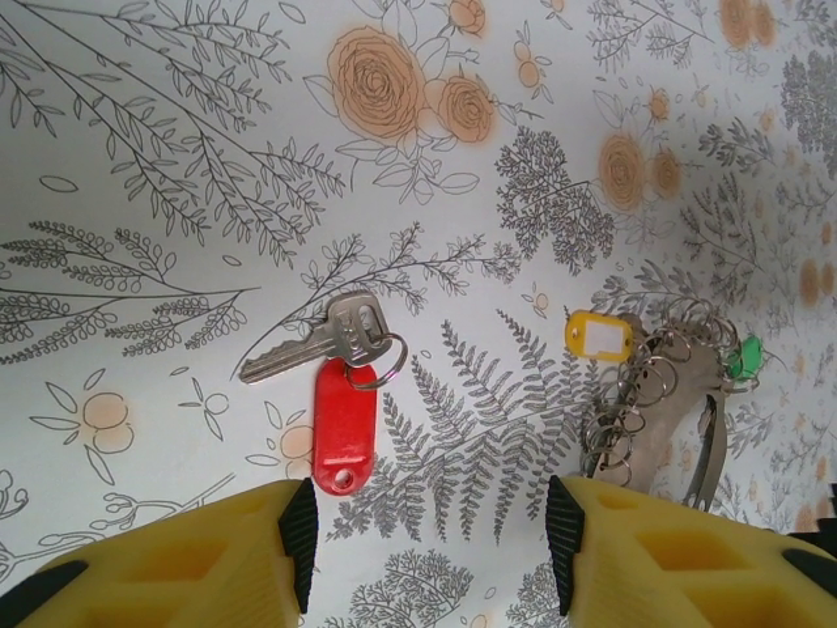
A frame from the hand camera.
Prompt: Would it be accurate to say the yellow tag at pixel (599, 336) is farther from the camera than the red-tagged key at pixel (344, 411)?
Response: yes

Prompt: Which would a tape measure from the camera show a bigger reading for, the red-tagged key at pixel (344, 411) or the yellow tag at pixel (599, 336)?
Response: the yellow tag

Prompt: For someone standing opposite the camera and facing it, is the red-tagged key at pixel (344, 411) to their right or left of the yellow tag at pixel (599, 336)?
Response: right

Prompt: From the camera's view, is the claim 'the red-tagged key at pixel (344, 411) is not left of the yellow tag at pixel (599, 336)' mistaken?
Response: yes

